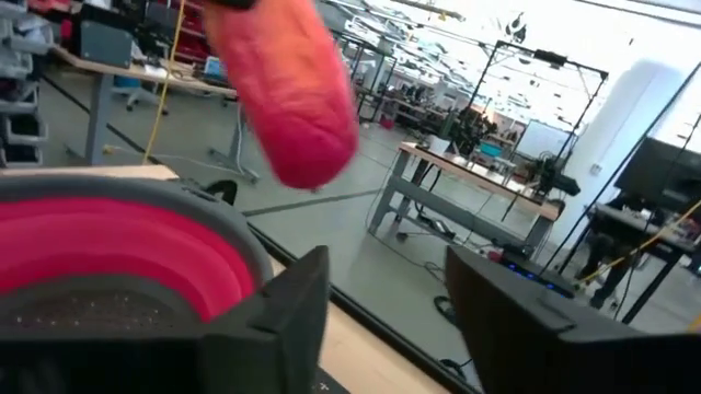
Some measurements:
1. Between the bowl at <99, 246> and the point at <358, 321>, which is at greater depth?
The point at <358, 321>.
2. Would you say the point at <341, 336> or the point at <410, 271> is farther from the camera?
The point at <410, 271>.
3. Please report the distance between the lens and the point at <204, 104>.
4.83 m.
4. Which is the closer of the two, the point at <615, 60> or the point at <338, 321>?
The point at <338, 321>.
